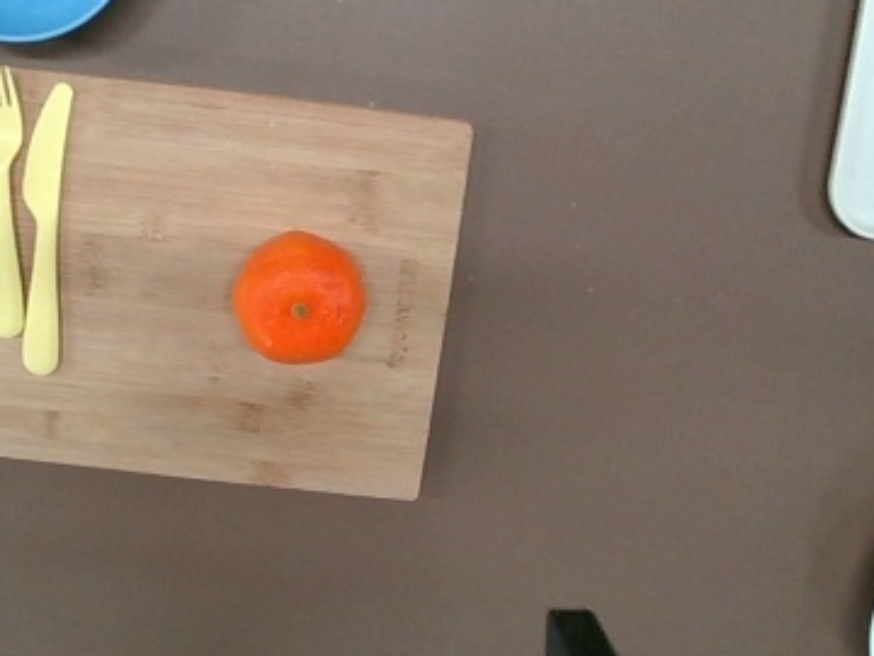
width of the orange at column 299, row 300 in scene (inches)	2.8
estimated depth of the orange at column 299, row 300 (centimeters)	50.4
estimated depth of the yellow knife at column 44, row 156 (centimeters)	54.0
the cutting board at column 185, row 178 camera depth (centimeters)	54.7
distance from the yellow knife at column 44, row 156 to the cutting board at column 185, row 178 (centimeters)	8.1
